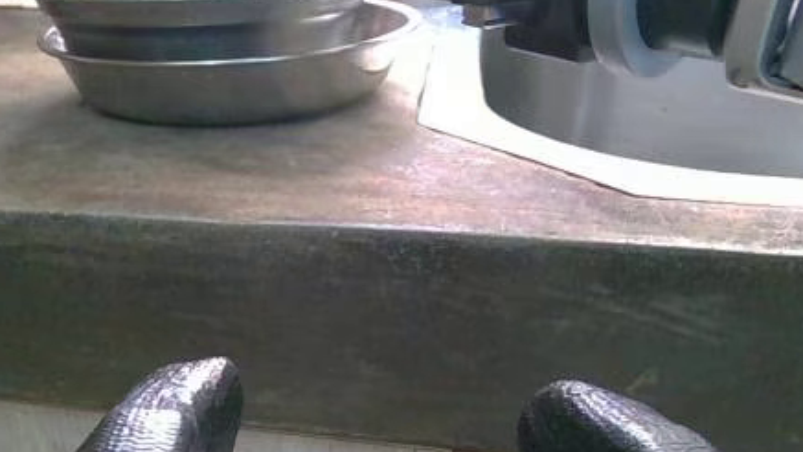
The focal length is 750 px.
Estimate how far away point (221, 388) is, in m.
0.091
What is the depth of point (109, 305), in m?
0.238
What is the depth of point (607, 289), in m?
0.204
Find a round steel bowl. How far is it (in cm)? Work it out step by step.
Pixel: (282, 87)
Edge pixels: (76, 84), (396, 52)
Size in the image = √((396 - 76)² + (84 - 52)²) = 322 px
Physical size ≈ 13.5 cm
Distance = focal length × physical size / size in the image = 750 × 13.5 / 322 = 31.4 cm
